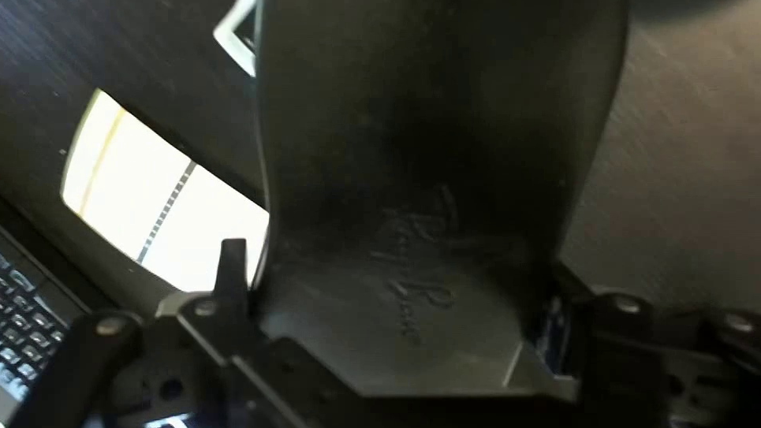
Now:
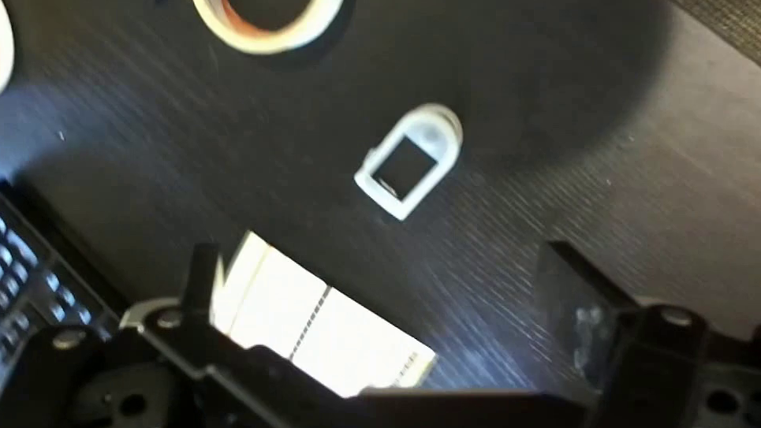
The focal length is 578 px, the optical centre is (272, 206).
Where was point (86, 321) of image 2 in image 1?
out of view
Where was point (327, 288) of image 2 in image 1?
[191, 164]
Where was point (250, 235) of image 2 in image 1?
[100, 94]
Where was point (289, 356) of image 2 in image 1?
[151, 236]
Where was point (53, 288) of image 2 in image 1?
out of view
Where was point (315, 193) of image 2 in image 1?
[174, 47]
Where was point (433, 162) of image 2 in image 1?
hidden
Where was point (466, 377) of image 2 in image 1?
hidden
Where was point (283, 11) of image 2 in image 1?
out of view
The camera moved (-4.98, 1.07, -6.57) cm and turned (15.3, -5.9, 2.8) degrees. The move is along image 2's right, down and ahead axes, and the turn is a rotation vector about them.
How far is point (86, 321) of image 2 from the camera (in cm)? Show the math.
In image 1: out of view, so can't triangulate
Estimated depth ≈ 48.0 cm
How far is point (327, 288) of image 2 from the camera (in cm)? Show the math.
In image 1: (191, 164)
Lens distortion: small
Without the rotation = (191, 164) rotated by (-15.3, 5.9, -2.8) degrees = (252, 322)
Disparity in x = 252 - 327 = -75 px
Pixels from centre = 252 - 272 = -20 px
Depth = (focal length × move right - pixels from centre × move ahead) / disparity = (578 × (-4.98) - (-20) × (-6.57)) / (-75) = (-2878.44 - 131.4) / (-75) = -3009.84 / (-75) = 40.1 cm
